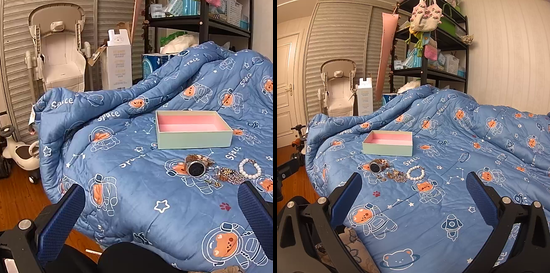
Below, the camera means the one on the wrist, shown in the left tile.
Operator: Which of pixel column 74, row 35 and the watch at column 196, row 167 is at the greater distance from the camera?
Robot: pixel column 74, row 35
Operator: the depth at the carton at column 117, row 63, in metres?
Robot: ~0.845 metres
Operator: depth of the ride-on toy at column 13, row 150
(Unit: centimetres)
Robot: ~131.4 centimetres
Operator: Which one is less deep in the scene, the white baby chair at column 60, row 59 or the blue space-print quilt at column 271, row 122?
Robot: the blue space-print quilt
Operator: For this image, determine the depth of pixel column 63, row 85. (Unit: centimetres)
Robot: ~133.7 centimetres
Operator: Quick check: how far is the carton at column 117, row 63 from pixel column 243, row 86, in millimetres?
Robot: ~562 millimetres
